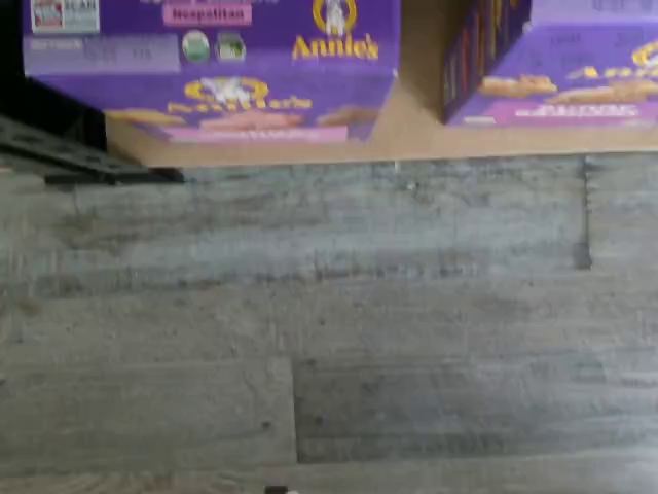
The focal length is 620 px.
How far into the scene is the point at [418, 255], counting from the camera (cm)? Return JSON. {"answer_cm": 49.5}
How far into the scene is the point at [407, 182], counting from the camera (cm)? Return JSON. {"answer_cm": 49.5}
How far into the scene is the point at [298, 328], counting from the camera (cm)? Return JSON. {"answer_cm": 49.8}
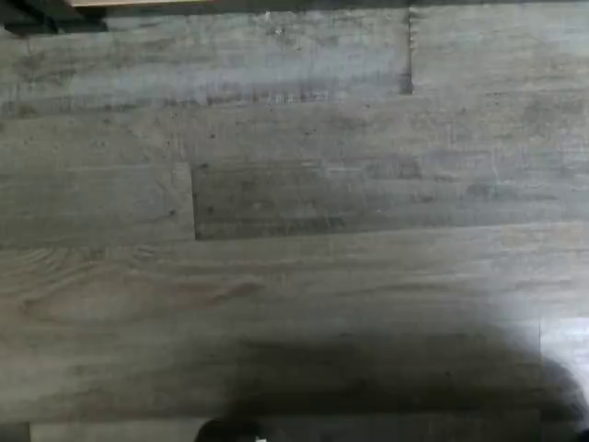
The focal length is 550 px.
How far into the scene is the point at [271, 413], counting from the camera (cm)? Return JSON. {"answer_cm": 61.4}
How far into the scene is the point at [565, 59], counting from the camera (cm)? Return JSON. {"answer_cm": 57.8}
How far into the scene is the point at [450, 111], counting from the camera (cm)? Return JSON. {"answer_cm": 58.5}
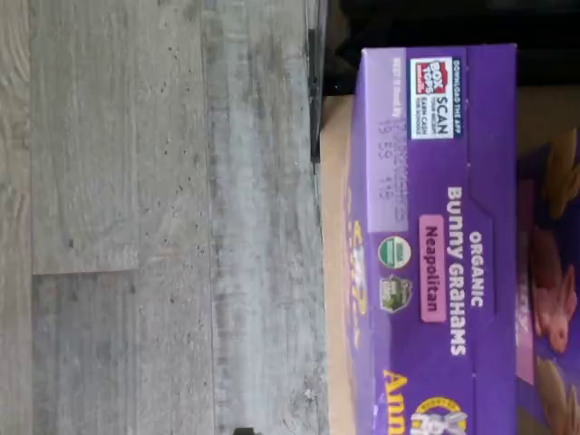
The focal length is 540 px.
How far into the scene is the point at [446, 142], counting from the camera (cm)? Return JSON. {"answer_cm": 16.5}
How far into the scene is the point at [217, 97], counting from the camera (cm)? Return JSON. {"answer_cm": 44.8}
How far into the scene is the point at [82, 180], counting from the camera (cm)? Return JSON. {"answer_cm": 44.3}
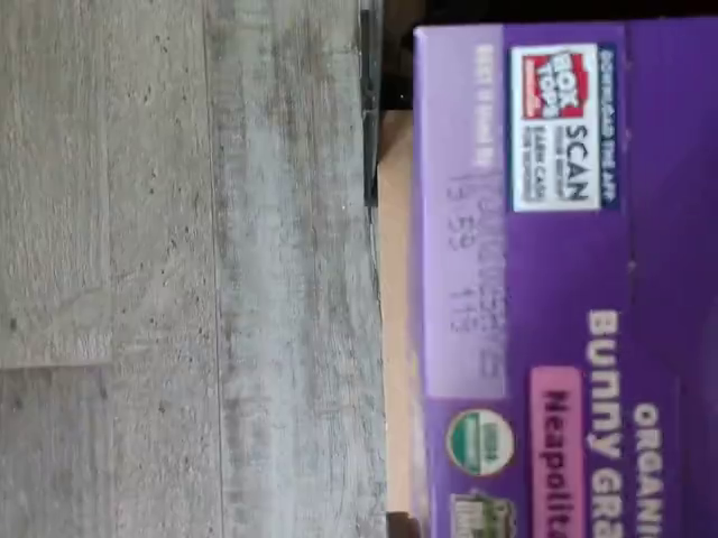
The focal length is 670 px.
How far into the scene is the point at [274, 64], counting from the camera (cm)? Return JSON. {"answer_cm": 38.0}
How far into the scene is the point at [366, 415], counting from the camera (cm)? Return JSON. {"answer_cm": 37.1}
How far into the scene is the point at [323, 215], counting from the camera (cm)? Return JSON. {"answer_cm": 37.6}
